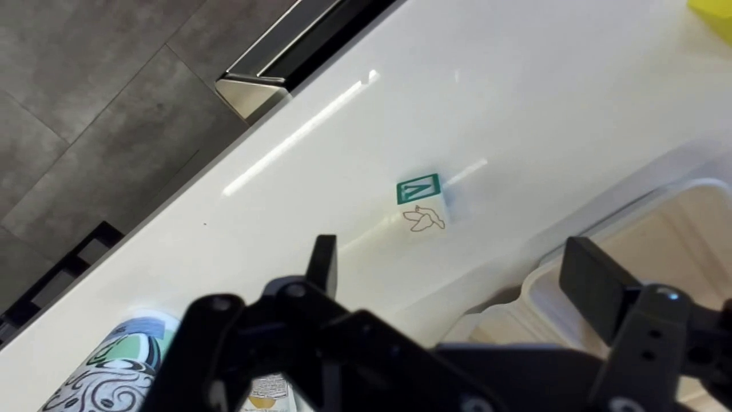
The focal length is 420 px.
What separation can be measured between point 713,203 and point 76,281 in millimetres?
490

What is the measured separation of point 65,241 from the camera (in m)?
1.400

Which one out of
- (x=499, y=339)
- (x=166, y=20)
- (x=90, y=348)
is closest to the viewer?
(x=499, y=339)

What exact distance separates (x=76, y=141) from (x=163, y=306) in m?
1.112

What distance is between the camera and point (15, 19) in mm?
1045

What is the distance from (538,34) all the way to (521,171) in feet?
0.290

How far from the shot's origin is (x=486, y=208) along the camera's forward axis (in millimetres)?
303

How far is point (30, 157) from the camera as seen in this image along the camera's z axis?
1.242 m

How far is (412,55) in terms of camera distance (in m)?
0.251

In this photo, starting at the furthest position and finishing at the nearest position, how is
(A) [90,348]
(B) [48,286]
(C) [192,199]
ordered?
(B) [48,286] > (A) [90,348] > (C) [192,199]

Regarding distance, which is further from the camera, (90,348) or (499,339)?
(90,348)

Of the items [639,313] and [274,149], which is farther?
[274,149]

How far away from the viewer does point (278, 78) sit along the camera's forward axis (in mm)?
312

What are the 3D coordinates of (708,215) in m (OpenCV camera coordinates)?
(0.225, 0.005, 0.277)

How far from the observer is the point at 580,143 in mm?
275

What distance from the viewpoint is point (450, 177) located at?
0.954 feet

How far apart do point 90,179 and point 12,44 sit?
0.394 metres

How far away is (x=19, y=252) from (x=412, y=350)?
180.1 centimetres

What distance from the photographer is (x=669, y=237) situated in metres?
0.305

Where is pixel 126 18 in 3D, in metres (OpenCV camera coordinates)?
(-0.599, -0.468, 1.037)

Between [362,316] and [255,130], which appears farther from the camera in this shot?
[255,130]

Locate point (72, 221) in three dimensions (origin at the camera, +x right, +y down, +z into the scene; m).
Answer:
(-0.958, 0.045, 1.359)

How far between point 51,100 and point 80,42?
0.205 meters
